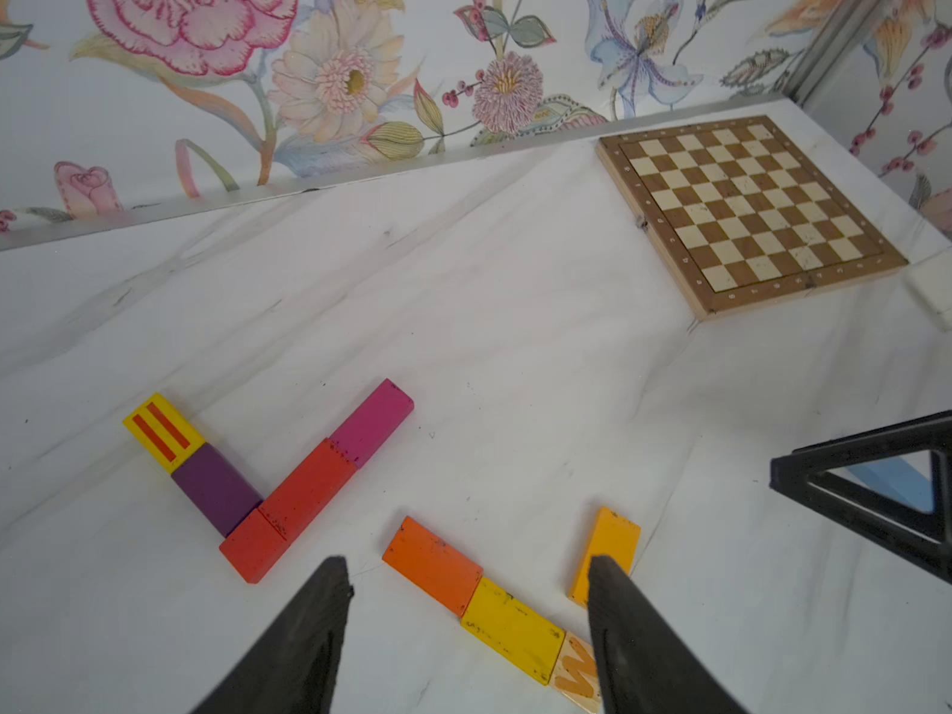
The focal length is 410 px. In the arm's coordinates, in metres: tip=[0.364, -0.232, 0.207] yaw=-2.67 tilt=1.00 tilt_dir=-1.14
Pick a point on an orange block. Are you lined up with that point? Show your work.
Orange block: pixel (420, 555)
Where the gripper would land if it went straight down: (453, 597)
Error right in the image ~ -0.021 m
Error up in the image ~ 0.022 m
Image right, in the arm's axes = (cos(yaw), sin(yaw)) = (cos(-2.67), sin(-2.67)) = (-0.891, -0.454)
Image up, in the arm's axes = (-sin(yaw), cos(yaw)) = (0.454, -0.891)
Move = error right * image right + error up * image up = -0.021 * (-0.891, -0.454) + 0.022 * (0.454, -0.891) = (0.029, -0.010) m
New position = tip + move = (0.364, -0.232) + (0.029, -0.010) = (0.393, -0.242) m
Distance to move = sqrt(0.029**2 + (-0.010)**2) = 0.031 m
Lined up (within 0.02 m)? 0.031 >= 0.02, so no
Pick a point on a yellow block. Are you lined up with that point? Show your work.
Yellow block: pixel (500, 620)
Where the gripper would land if it went straight down: (453, 597)
Error right in the image ~ 0.029 m
Error up in the image ~ -0.012 m
Image right, in the arm's axes = (cos(yaw), sin(yaw)) = (cos(-2.67), sin(-2.67)) = (-0.891, -0.454)
Image up, in the arm's axes = (-sin(yaw), cos(yaw)) = (0.454, -0.891)
Move = error right * image right + error up * image up = 0.029 * (-0.891, -0.454) + (-0.012) * (0.454, -0.891) = (-0.031, -0.002) m
New position = tip + move = (0.364, -0.232) + (-0.031, -0.002) = (0.333, -0.234) m
Distance to move = sqrt((-0.031)**2 + (-0.002)**2) = 0.031 m
Lined up (within 0.02 m)? 0.031 >= 0.02, so no
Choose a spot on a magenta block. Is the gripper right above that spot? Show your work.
Magenta block: pixel (388, 404)
Where the gripper would land if it went straight down: (453, 597)
Error right in the image ~ -0.051 m
Error up in the image ~ 0.118 m
Image right, in the arm's axes = (cos(yaw), sin(yaw)) = (cos(-2.67), sin(-2.67)) = (-0.891, -0.454)
Image up, in the arm's axes = (-sin(yaw), cos(yaw)) = (0.454, -0.891)
Move = error right * image right + error up * image up = -0.051 * (-0.891, -0.454) + 0.118 * (0.454, -0.891) = (0.099, -0.082) m
New position = tip + move = (0.364, -0.232) + (0.099, -0.082) = (0.463, -0.314) m
Distance to move = sqrt(0.099**2 + (-0.082)**2) = 0.129 m
Lined up (within 0.02 m)? 0.129 >= 0.02, so no
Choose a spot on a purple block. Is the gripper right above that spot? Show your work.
Purple block: pixel (207, 477)
Where the gripper would land if it went straight down: (453, 597)
Error right in the image ~ -0.167 m
Error up in the image ~ 0.066 m
Image right, in the arm's axes = (cos(yaw), sin(yaw)) = (cos(-2.67), sin(-2.67)) = (-0.891, -0.454)
Image up, in the arm's axes = (-sin(yaw), cos(yaw)) = (0.454, -0.891)
Move = error right * image right + error up * image up = -0.167 * (-0.891, -0.454) + 0.066 * (0.454, -0.891) = (0.179, 0.017) m
New position = tip + move = (0.364, -0.232) + (0.179, 0.017) = (0.543, -0.215) m
Distance to move = sqrt(0.179**2 + 0.017**2) = 0.180 m
Lined up (within 0.02 m)? 0.180 >= 0.02, so no
